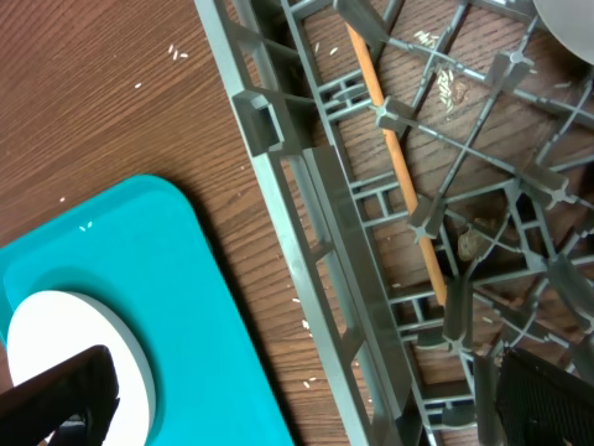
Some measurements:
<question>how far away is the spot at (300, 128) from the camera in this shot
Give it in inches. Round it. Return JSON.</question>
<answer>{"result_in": 9}</answer>
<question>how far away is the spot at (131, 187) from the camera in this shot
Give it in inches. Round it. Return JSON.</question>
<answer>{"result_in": 13}</answer>
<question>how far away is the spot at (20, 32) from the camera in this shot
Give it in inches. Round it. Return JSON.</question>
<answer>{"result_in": 14}</answer>
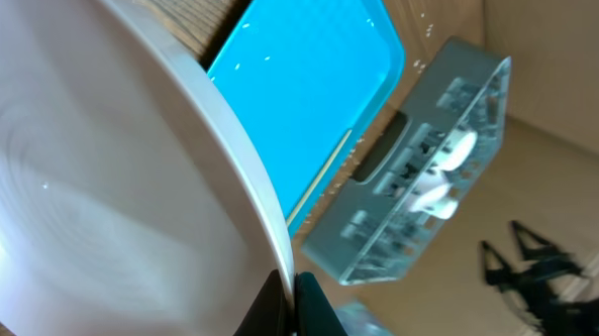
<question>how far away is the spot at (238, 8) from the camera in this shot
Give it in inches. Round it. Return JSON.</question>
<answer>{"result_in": 11}</answer>
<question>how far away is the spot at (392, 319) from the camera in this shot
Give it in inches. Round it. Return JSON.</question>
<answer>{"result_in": 43}</answer>
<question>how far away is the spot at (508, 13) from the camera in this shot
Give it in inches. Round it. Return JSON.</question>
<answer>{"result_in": 24}</answer>
